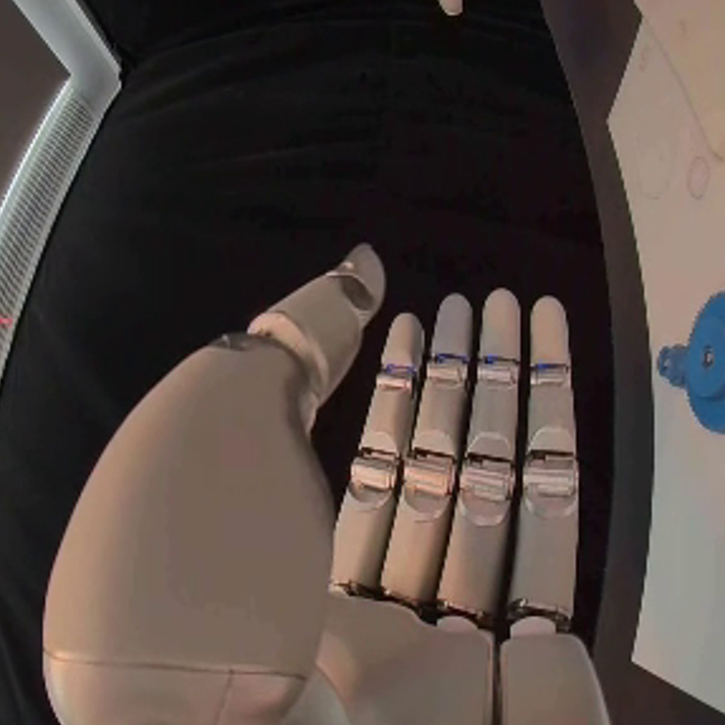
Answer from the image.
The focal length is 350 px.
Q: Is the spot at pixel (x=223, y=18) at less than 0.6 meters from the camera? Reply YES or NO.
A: NO
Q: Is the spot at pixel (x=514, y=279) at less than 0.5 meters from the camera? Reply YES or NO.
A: NO
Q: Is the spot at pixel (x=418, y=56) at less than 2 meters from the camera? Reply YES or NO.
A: YES
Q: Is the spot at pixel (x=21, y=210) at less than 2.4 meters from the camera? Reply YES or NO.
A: YES
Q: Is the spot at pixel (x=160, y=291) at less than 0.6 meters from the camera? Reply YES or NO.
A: NO
